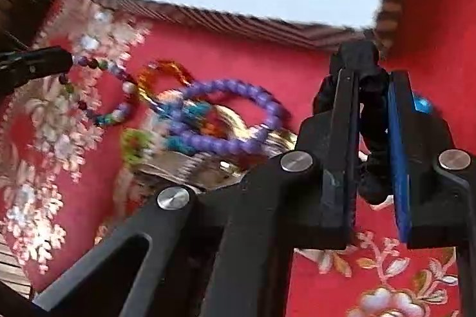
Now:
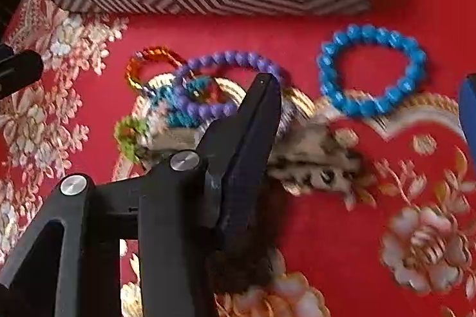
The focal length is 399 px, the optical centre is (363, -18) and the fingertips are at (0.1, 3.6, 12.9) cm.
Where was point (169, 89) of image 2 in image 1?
[172, 110]
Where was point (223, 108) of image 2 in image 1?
[215, 142]
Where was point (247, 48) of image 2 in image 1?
[252, 78]
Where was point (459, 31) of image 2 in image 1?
out of view
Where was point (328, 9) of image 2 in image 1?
[338, 48]
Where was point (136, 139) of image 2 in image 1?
[140, 153]
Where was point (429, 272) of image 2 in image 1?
out of view
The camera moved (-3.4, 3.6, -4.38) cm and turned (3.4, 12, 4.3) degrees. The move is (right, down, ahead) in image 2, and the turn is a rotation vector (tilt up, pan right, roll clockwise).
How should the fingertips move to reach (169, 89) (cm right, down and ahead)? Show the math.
In image 1: (172, 110)
Lens distortion: large, but it mostly cancels out here
Without the rotation = (172, 110) rotated by (-3.4, -12, -4.3) degrees = (63, 176)
Disparity in x = 63 − 169 = -106 px
Pixels from centre = 63 − 363 = -300 px
Depth = (focal length × move right − pixels from centre × move ahead) ÷ disparity = (399 × (-3.4) − (-300) × (-4.38)) ÷ (-106) = (-1356.6 − 1314) ÷ (-106) = -2670.6 ÷ (-106) = 25.2 cm
Right of the camera ≈ -13.8 cm
Down from the camera ≈ 7.6 cm
Offset = (right, down, depth) − fingertips = (-13.8, 7.6, 25.2) − (0.1, 3.6, 12.9) = (-13.9, 4.0, 12.3) cm
Between the fingers? no
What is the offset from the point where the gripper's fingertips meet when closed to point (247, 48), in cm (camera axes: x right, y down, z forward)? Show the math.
In image 1: (252, 78)
Lens distortion: small
Without the rotation = (252, 78) rotated by (-3.4, -12, -4.3) degrees = (162, 125)
Disparity in x = 162 − 247 = -85 px
Pixels from centre = 162 − 363 = -201 px
Depth = (focal length × move right − pixels from centre × move ahead) ÷ disparity = (399 × (-3.4) − (-201) × (-4.38)) ÷ (-85) = (-1356.6 − 880.38) ÷ (-85) = -2236.98 ÷ (-85) = 26.3 cm
Right of the camera ≈ -8.0 cm
Down from the camera ≈ 4.6 cm
Offset = (right, down, depth) − fingertips = (-8.0, 4.6, 26.3) − (0.1, 3.6, 12.9) = (-8.1, 1.0, 13.4) cm
Between the fingers? no
